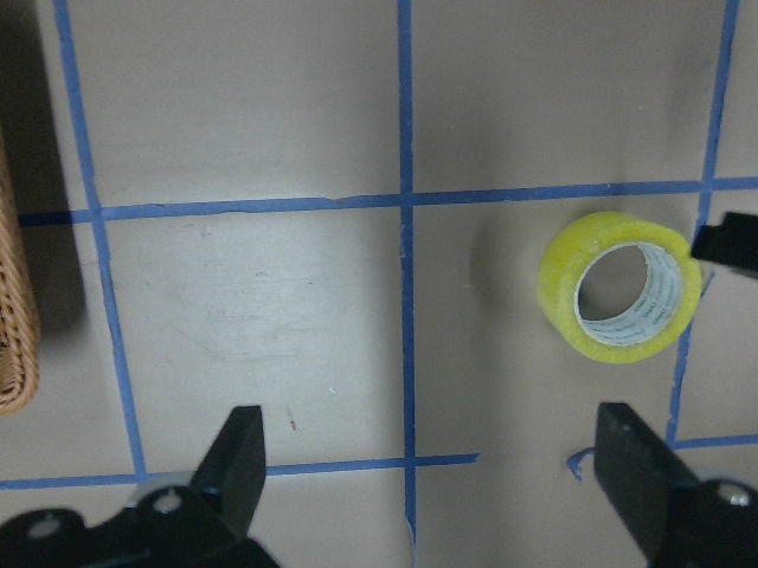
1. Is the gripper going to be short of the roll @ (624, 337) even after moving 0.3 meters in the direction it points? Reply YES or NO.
NO.
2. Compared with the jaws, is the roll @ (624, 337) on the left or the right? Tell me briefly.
Right, no doubt.
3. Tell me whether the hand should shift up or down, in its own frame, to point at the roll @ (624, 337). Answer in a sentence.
The gripper should go down.
